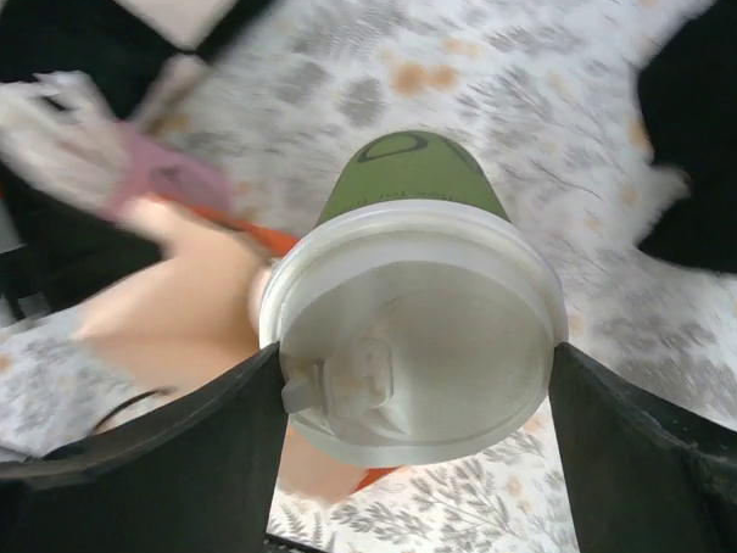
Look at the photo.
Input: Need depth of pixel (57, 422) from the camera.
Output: about 74.3 cm
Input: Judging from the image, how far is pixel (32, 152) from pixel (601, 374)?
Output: about 59.0 cm
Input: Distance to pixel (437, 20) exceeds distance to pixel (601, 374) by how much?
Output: about 47.9 cm
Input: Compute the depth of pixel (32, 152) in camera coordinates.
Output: about 54.3 cm
